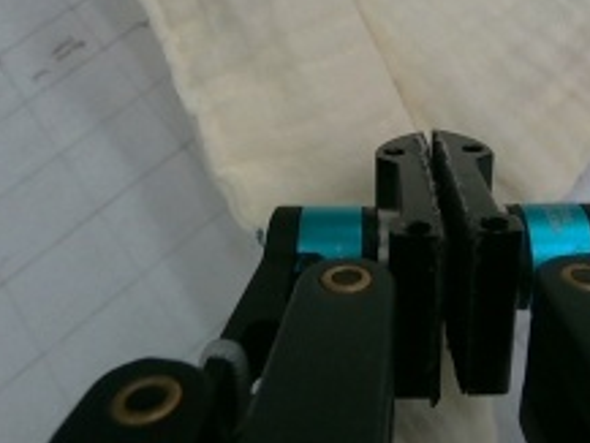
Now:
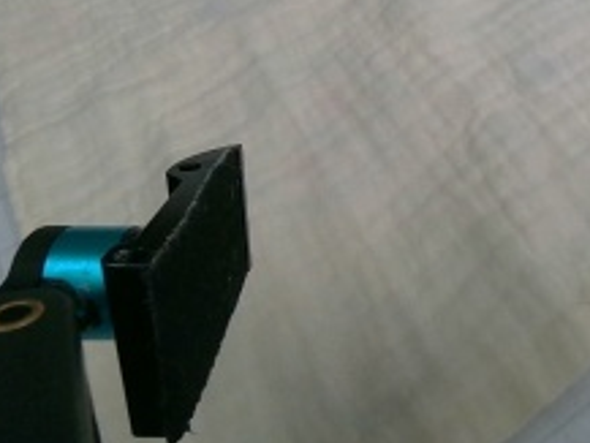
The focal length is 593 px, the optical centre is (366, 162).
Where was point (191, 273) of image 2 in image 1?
on the gripper
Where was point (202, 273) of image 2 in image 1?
on the gripper
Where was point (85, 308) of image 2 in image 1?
on the gripper
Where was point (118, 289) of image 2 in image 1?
on the gripper
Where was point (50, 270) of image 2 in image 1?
on the gripper
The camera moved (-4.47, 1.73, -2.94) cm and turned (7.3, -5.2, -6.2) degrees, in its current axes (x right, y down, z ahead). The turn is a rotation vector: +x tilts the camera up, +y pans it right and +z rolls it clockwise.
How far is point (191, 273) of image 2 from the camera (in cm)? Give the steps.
In image 1: it moves with the camera, so can't triangulate
Depth ≈ 7.7 cm
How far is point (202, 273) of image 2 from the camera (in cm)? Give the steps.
In image 1: it moves with the camera, so can't triangulate
Depth ≈ 8.0 cm
